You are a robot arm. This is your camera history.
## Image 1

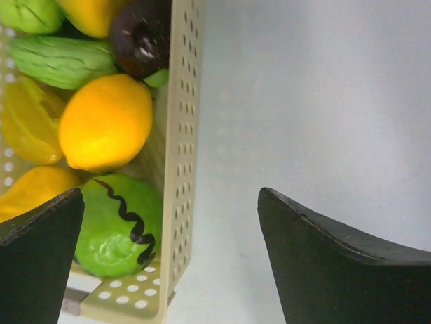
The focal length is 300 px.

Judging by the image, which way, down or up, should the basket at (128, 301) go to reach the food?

up

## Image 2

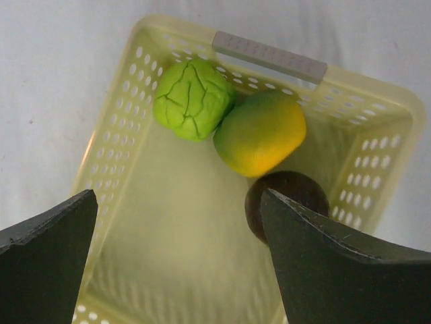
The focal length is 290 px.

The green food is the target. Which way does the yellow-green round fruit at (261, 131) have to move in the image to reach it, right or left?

left

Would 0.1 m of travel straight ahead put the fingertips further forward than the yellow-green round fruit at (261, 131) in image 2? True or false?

true

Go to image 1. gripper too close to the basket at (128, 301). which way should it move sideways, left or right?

right

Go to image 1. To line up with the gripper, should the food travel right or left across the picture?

right

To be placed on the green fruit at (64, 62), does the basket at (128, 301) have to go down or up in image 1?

up

